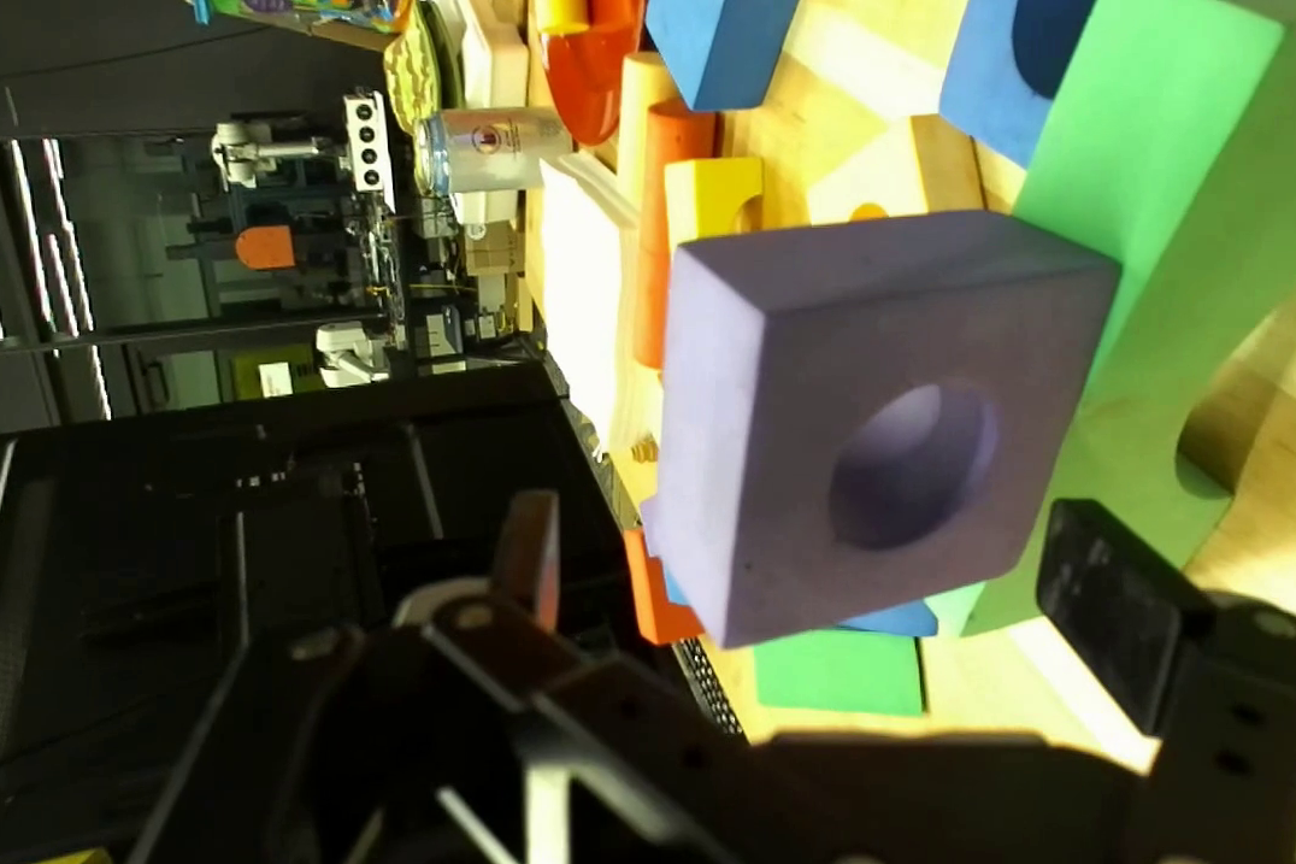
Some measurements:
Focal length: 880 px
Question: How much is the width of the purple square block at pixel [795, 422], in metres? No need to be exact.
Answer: I'd estimate 0.08 metres.

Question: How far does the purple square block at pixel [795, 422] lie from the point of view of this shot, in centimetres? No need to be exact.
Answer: About 15 centimetres from the camera.

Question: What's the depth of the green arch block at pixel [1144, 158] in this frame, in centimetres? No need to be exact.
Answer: Approximately 16 centimetres.

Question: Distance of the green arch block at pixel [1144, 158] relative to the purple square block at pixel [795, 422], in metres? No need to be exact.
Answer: I get 0.08 metres.

